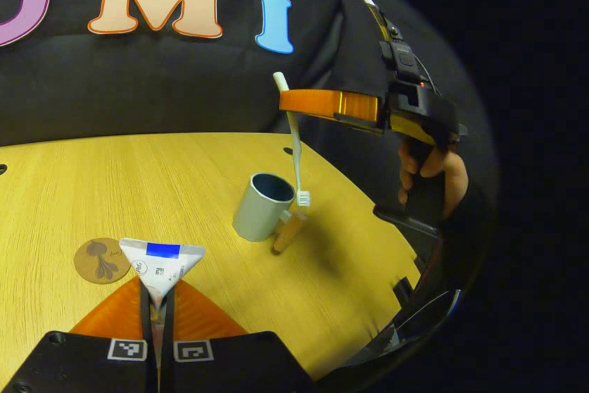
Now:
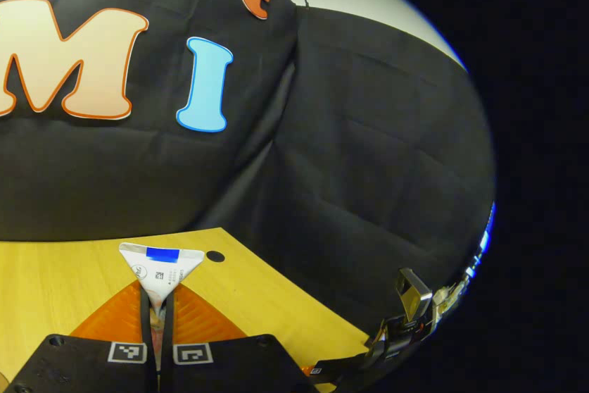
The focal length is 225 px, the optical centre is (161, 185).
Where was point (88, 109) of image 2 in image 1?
[191, 30]
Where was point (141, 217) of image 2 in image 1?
[231, 118]
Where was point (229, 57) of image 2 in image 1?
[288, 3]
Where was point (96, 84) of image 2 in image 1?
[195, 14]
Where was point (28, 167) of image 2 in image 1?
[147, 71]
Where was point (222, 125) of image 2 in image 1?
[290, 49]
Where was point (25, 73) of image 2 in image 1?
[142, 5]
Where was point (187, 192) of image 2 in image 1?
[266, 101]
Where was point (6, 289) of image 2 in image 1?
[132, 164]
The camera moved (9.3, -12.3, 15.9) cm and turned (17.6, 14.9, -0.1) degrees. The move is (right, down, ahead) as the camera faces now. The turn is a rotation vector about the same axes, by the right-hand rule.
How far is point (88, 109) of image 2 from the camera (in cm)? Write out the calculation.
Same point in image 1: (191, 30)
Lens distortion: too large to triangulate
Estimated depth ≈ 40.7 cm
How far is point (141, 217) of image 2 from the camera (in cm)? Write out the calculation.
Same point in image 1: (231, 118)
Lens distortion: too large to triangulate
Estimated depth ≈ 60.0 cm
